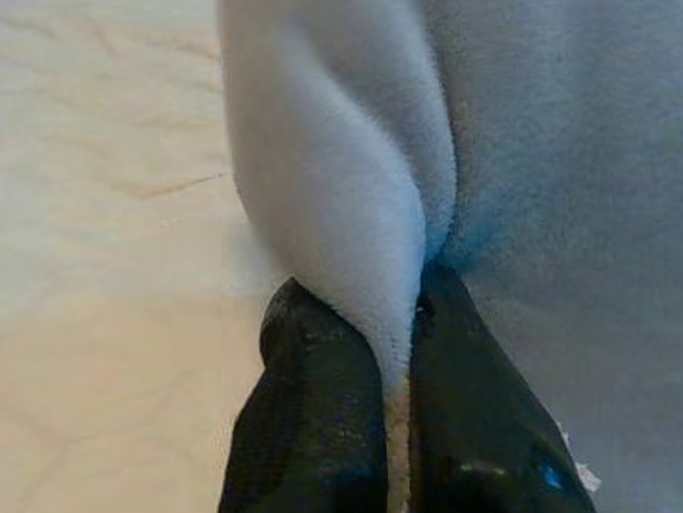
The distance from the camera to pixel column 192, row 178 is 0.487 m.
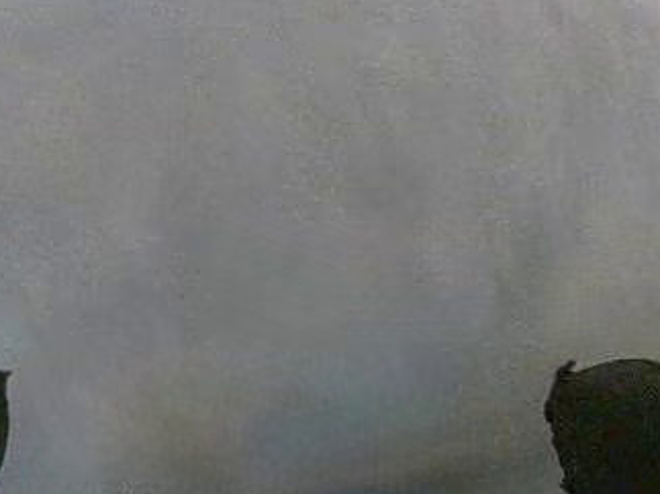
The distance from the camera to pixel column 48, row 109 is 0.173 m.
